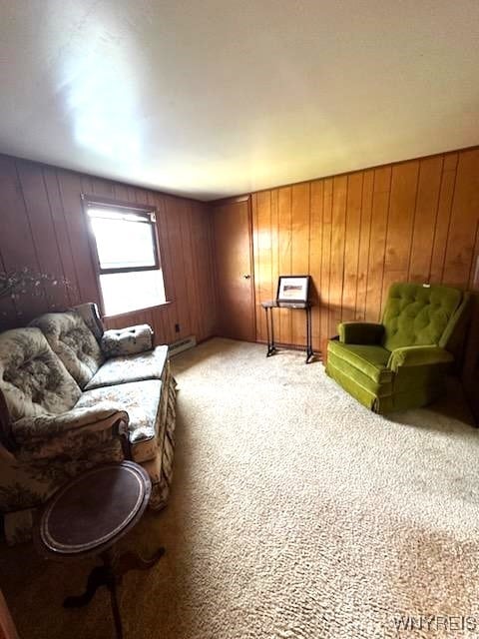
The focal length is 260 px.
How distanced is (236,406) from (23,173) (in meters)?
2.62

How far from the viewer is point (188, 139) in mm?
1901

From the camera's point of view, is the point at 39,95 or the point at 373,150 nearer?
the point at 39,95

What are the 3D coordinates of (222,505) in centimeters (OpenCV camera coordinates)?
(-10, 103, 144)

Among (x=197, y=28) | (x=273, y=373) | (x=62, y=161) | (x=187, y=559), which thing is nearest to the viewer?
(x=197, y=28)

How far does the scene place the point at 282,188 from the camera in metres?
3.35

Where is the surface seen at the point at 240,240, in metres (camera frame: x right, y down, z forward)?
(0.02, -1.16, 3.83)

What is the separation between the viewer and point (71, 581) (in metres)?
1.14

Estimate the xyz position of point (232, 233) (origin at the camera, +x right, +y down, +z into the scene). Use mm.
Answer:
(-111, -1281, 3885)

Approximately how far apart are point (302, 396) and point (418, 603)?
1530 mm

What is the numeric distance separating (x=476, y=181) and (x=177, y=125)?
2619mm

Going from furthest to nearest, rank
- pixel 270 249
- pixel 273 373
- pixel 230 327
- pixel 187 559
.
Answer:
1. pixel 230 327
2. pixel 270 249
3. pixel 273 373
4. pixel 187 559

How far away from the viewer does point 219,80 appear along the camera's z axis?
4.23 ft

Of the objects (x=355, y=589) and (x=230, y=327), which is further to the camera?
(x=230, y=327)

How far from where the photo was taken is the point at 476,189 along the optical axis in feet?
7.76

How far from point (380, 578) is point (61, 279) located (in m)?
2.94

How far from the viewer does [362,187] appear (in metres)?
2.86

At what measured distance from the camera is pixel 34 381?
1.57 metres

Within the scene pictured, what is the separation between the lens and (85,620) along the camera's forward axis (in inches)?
39.5

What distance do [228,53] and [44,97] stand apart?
993 mm

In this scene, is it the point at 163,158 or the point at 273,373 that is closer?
the point at 163,158

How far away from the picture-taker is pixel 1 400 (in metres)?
1.10

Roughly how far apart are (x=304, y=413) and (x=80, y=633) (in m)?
1.74
